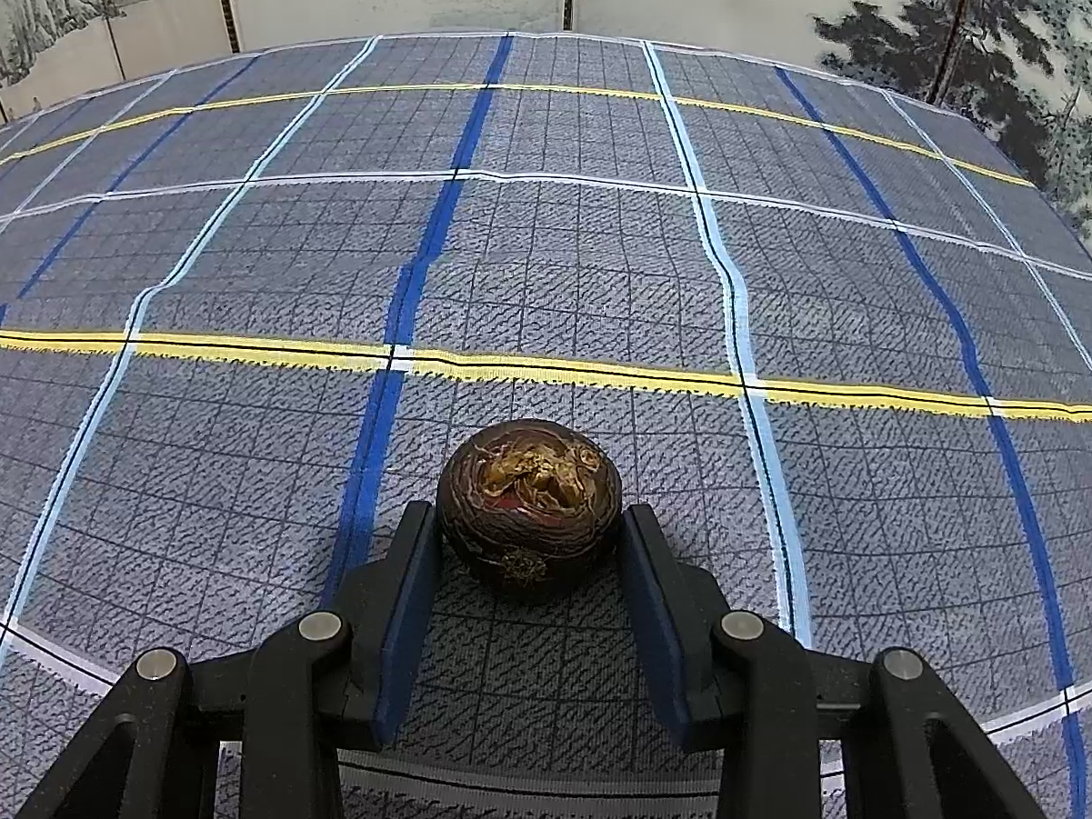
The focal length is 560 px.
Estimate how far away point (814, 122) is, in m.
0.29
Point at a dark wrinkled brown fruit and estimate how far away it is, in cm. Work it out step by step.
Pixel: (526, 493)
Edge pixels: (475, 434), (588, 573)
Size in pixels = sqrt((588 - 475)^2 + (573 - 434)^2) = 179 px
True size: about 3.7 cm
Depth = focal length * true size / size in pixels = 560 * 3.7 / 179 = 11.6 cm
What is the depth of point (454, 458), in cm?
11.6
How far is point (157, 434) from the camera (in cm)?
14.2
